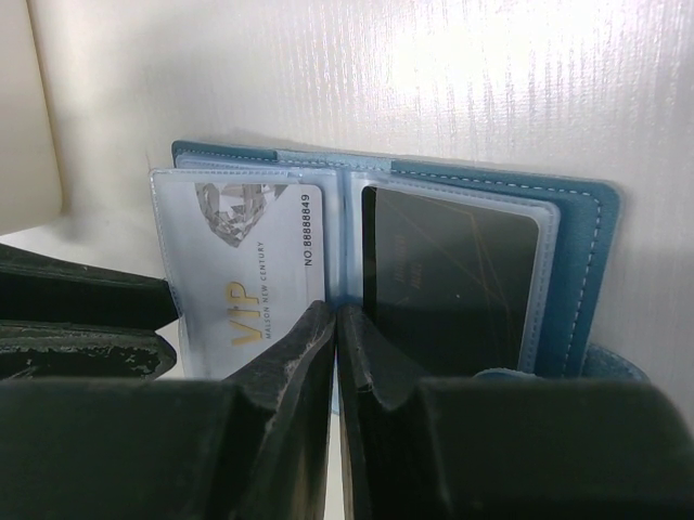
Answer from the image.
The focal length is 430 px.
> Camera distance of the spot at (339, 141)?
0.133 m
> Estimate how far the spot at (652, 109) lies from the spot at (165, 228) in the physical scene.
0.146 m
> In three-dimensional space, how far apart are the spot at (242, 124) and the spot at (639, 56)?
0.120 m
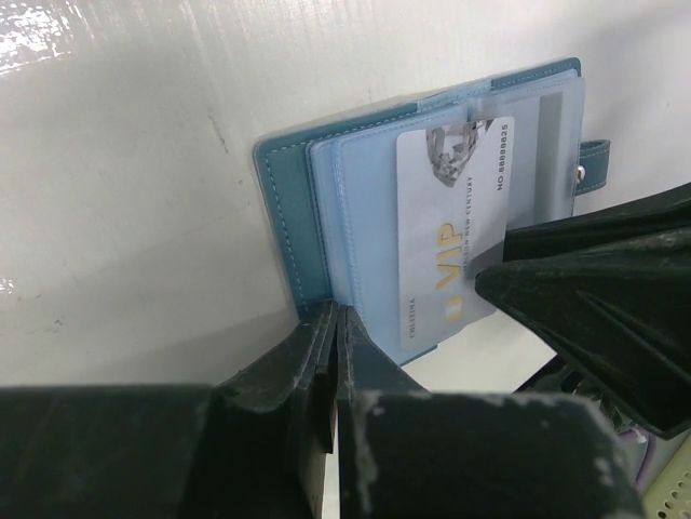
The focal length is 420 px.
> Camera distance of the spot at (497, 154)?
0.159 m
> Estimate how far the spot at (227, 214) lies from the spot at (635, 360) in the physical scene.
0.142 m
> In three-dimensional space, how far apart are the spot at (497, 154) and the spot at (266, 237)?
0.092 m
